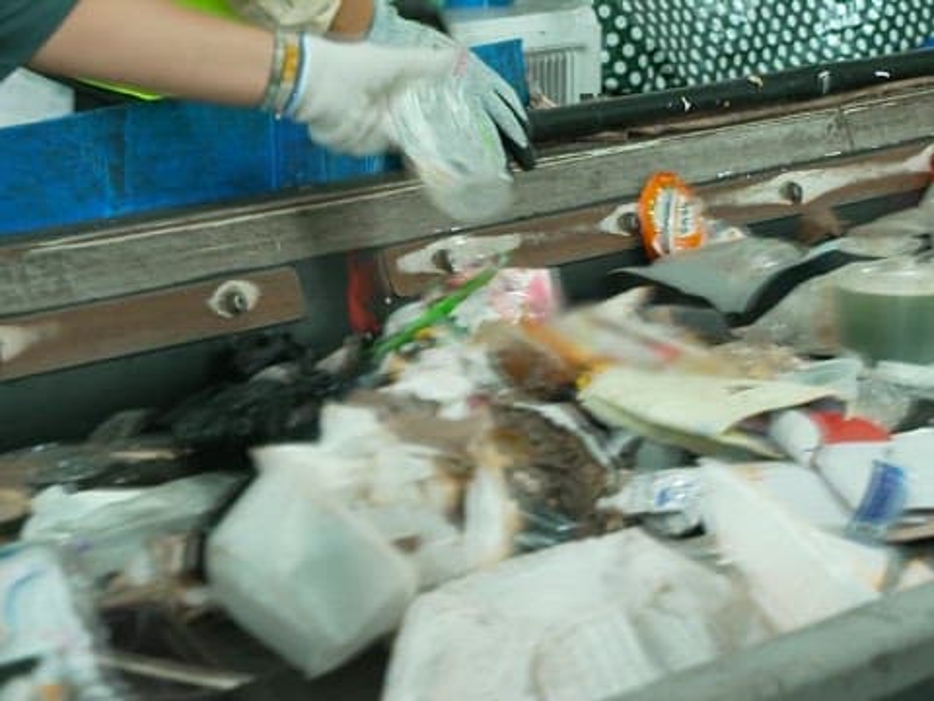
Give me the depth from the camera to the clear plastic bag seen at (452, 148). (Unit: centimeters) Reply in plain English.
Along the camera's viewing axis, the clear plastic bag seen at (452, 148) is 190 centimetres out.
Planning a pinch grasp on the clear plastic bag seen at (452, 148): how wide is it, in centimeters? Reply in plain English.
To fit around the clear plastic bag seen at (452, 148), the fingers should spread 8 centimetres.
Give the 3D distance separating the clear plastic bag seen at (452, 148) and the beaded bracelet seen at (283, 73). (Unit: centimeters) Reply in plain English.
The Euclidean distance from the clear plastic bag seen at (452, 148) to the beaded bracelet seen at (283, 73) measures 17 centimetres.
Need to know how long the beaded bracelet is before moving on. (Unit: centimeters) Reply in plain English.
Lengthwise, the beaded bracelet comes in at around 7 centimetres.
